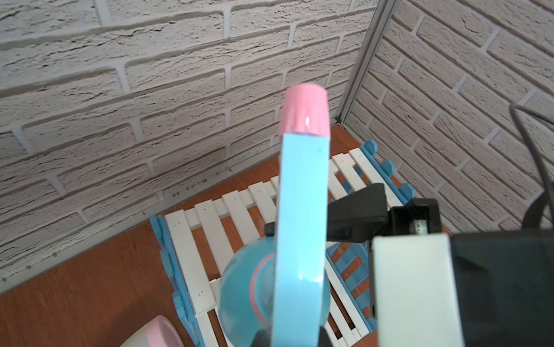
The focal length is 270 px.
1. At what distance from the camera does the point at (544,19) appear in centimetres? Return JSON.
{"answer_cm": 45.5}
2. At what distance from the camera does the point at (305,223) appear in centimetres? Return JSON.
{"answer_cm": 7.7}
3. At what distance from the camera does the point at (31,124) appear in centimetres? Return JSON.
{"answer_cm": 37.2}
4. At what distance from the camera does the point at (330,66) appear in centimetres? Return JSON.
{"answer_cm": 70.3}
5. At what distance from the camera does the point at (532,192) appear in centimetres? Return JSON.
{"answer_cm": 55.3}
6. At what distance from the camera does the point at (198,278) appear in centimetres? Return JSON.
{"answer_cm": 25.7}
